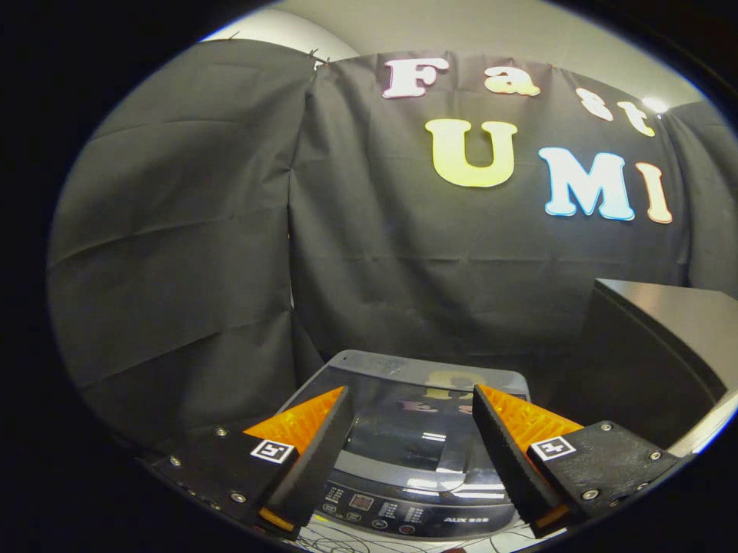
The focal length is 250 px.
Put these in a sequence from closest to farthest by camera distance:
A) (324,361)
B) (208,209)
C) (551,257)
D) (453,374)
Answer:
(453,374) < (208,209) < (551,257) < (324,361)

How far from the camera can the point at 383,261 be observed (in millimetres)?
815

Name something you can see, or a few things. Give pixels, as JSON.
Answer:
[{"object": "washing machine", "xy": [410, 461]}]

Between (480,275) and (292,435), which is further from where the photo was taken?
(480,275)

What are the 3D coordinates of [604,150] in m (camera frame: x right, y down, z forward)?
(0.817, -0.570, 0.488)

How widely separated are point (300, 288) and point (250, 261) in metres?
0.20

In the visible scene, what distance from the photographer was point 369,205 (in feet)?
2.60

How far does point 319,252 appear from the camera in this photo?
2.638 feet

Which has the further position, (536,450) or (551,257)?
(551,257)

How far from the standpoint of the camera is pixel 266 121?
26.33 inches

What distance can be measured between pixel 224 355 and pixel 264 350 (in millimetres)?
142

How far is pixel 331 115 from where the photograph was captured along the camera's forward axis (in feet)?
2.45

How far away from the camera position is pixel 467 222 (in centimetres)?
74.9

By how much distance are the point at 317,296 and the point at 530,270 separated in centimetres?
71.4

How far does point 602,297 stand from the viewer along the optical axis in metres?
0.23

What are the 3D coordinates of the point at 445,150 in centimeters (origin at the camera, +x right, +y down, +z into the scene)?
(23.8, -49.8, 73.3)

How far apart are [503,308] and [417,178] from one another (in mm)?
578

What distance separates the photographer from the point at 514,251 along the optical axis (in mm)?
715
